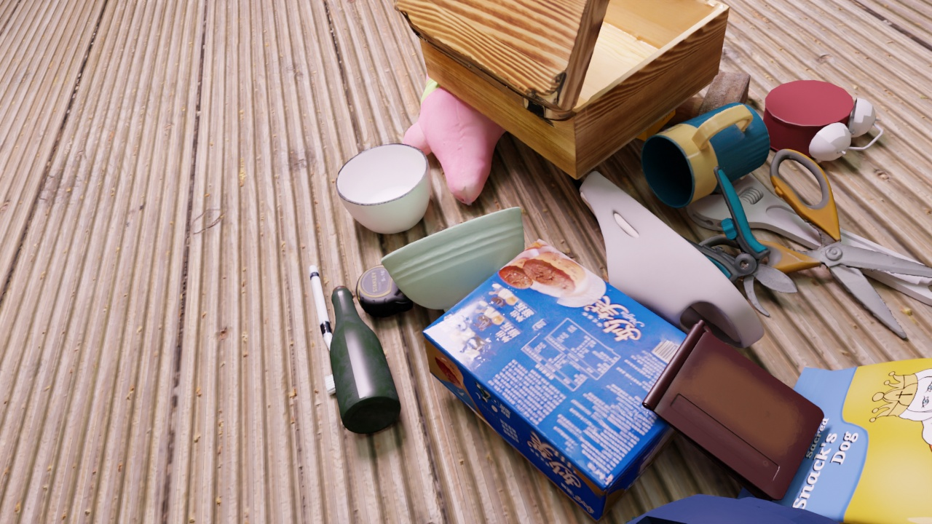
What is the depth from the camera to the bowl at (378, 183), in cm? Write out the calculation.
Edges: (336, 187), (431, 187)
Real size parallel to the image plane ≈ 11.7 cm
Size in pixels = 431 - 336 = 95 px
Focal length ≈ 670 px
Depth = focal length × real size / size in pixels = 670 × 11.7 / 95 = 82.5 cm
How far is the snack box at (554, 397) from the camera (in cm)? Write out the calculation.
Edges: (478, 286), (661, 449)
Real size parallel to the image plane ≈ 21.3 cm
Size in pixels = √((661 - 478)² + (449 - 286)²) = 245 px
Depth = focal length × real size / size in pixels = 670 × 21.3 / 245 = 58.2 cm
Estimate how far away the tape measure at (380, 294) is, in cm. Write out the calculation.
Edges: (367, 270), (401, 312)
Real size parallel to the image plane ≈ 5.9 cm
Size in pixels = √((401 - 367)² + (312 - 270)²) = 54 px
Depth = focal length × real size / size in pixels = 670 × 5.9 / 54 = 73.2 cm
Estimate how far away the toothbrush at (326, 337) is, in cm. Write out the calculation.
Edges: (315, 265), (334, 394)
Real size parallel to the image plane ≈ 14.1 cm
Size in pixels = √((334 - 315)² + (394 - 265)²) = 130 px
Depth = focal length × real size / size in pixels = 670 × 14.1 / 130 = 72.7 cm
